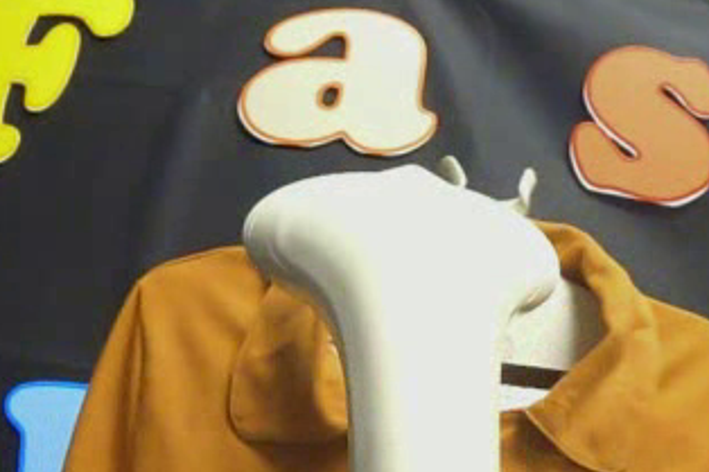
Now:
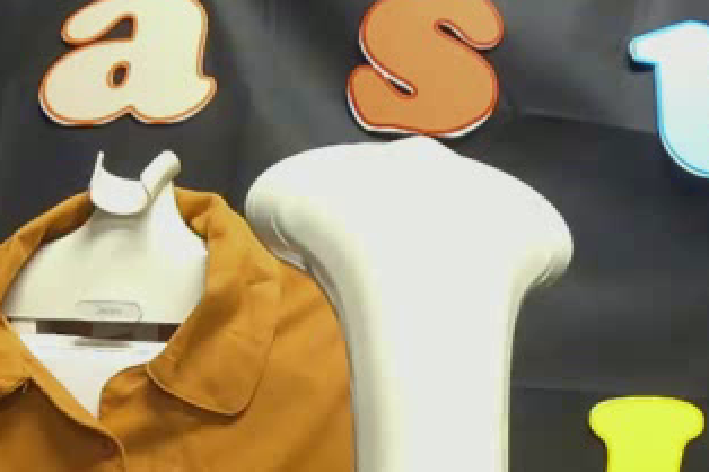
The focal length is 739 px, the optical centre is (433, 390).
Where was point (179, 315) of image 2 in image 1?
[561, 359]
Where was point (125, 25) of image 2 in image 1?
[336, 44]
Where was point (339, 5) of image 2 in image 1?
[563, 54]
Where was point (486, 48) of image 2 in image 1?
[707, 118]
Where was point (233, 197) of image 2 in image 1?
hidden
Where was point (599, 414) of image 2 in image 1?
out of view
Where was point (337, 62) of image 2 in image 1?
[559, 113]
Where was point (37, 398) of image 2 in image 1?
hidden
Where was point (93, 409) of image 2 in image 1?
hidden
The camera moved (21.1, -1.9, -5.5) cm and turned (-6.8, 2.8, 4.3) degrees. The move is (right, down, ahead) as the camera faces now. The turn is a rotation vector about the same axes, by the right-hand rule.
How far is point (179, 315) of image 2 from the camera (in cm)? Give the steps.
Match in image 1: (561, 359)
Lens distortion: too large to triangulate
Estimated depth ≈ 47.1 cm
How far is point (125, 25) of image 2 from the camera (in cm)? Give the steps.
Match in image 1: (336, 44)
Lens distortion: too large to triangulate
Estimated depth ≈ 81.8 cm
